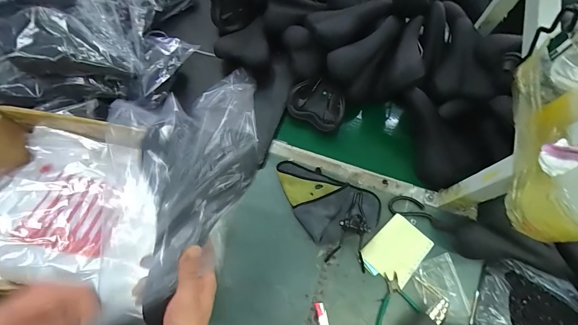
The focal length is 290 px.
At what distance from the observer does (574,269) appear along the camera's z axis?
622 mm

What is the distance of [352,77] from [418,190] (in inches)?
13.21

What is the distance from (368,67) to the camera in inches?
29.88

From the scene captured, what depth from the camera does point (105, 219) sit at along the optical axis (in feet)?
1.98

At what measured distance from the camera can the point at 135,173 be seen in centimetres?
64.1

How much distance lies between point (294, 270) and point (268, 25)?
0.65 meters

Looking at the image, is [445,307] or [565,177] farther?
[445,307]

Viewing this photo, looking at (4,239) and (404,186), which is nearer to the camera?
(4,239)

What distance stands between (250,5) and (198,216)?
68.7cm

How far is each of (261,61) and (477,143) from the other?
607 mm

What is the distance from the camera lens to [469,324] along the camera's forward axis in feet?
2.06

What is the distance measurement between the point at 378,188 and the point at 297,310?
352 mm

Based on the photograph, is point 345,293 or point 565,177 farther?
point 345,293

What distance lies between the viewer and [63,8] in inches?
25.99

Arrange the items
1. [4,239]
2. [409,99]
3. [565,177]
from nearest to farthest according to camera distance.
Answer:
1. [565,177]
2. [4,239]
3. [409,99]

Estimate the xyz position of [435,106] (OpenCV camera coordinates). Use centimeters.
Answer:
(36.7, -13.9, 72.4)

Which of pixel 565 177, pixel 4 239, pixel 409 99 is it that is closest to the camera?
pixel 565 177

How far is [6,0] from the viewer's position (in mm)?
601

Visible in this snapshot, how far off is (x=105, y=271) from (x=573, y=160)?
2.469ft

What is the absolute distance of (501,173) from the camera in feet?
1.69

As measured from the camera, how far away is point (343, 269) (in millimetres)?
671

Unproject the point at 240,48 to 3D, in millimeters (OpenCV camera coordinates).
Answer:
(-127, -298, 754)

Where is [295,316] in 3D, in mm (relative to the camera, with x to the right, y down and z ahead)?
(14, 348, 654)
